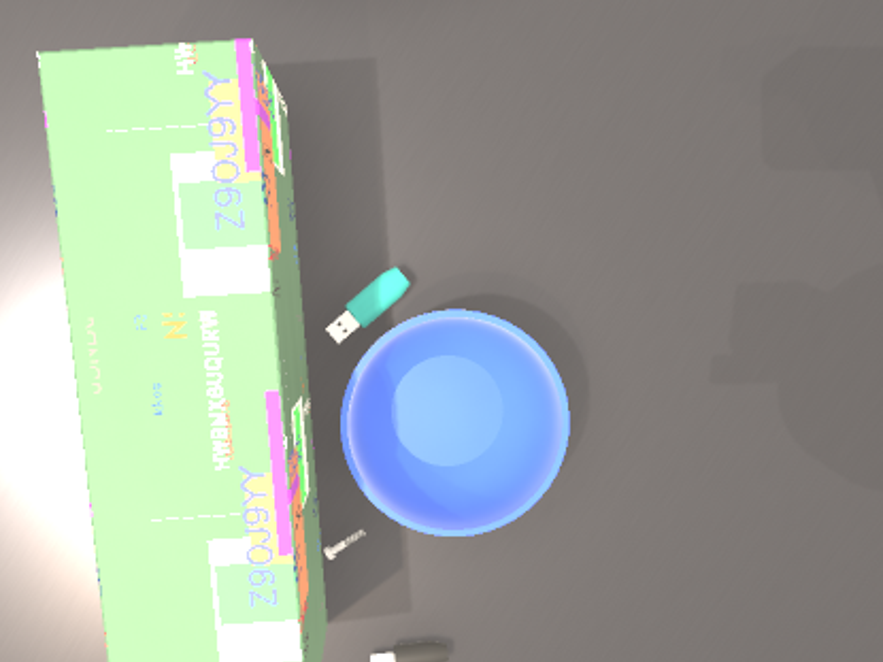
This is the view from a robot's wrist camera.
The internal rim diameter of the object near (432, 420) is 8 centimeters.
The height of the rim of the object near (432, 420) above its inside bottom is 4 centimeters.
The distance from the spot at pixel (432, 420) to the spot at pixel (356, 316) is 6 centimeters.
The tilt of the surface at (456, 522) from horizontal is 81 degrees.
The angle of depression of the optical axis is 85 degrees.
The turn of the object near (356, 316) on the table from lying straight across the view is 40 degrees.
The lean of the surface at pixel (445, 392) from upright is 90 degrees.
